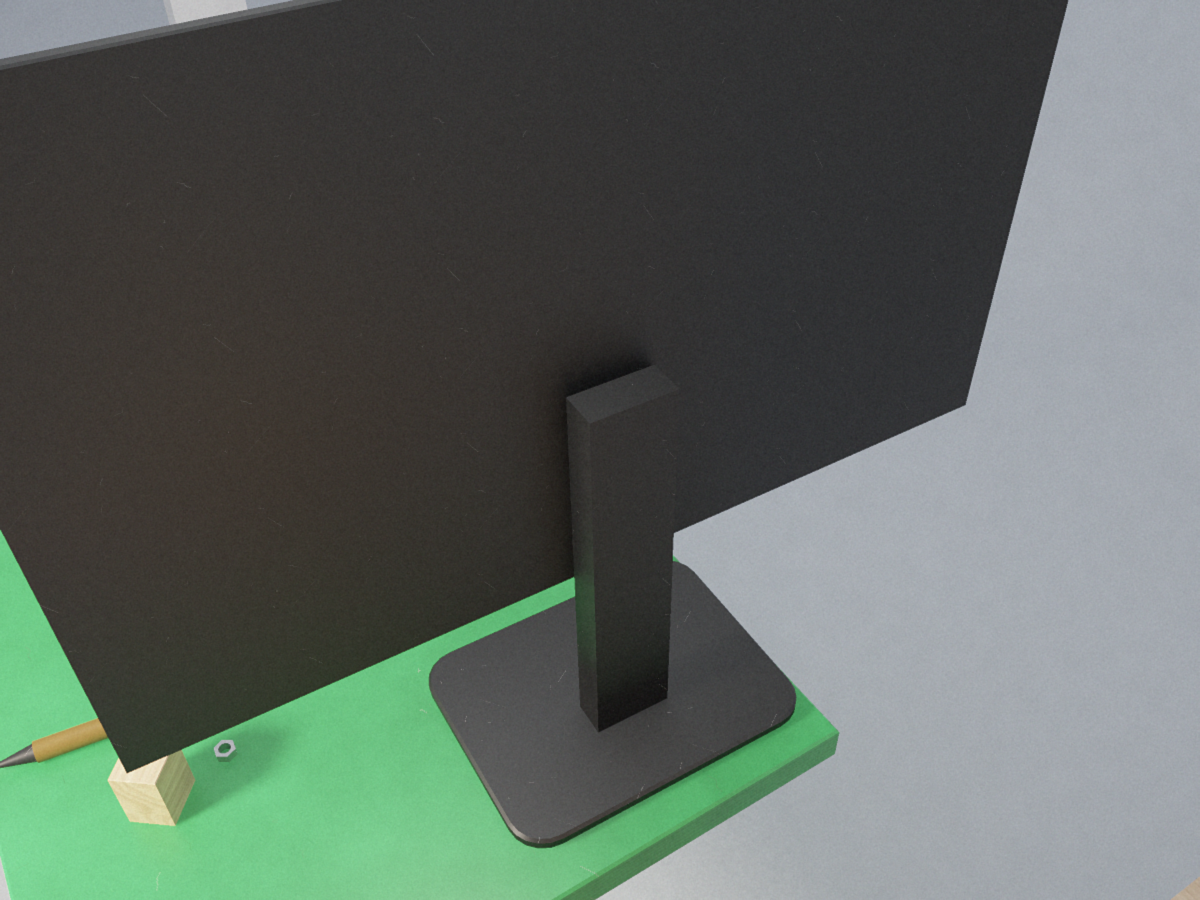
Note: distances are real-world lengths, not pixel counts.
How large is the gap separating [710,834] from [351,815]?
2.476 ft

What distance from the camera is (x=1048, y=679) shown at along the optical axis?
154.3 cm

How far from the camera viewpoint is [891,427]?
77.4cm

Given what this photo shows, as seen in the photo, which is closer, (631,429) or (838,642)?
(631,429)

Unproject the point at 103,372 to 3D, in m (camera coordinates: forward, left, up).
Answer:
(0.453, 0.200, 0.031)

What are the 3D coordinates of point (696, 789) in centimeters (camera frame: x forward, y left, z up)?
(73.3, -6.3, -22.1)

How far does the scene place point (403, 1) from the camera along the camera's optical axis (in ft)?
1.41

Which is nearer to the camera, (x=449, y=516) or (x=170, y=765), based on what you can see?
(x=449, y=516)

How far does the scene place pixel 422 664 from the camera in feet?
2.67

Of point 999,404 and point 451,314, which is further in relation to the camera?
point 999,404

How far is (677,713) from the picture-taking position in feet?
2.51

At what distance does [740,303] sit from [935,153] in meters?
0.14

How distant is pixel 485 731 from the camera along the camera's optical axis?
757 millimetres

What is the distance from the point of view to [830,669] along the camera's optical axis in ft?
5.12

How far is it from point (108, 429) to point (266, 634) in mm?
158

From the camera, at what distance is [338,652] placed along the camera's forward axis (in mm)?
619

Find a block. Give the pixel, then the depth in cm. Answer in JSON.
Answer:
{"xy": [154, 789], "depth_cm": 69.1}

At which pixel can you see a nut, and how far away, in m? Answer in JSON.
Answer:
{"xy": [224, 746], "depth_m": 0.759}

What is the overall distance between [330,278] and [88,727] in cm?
44.3
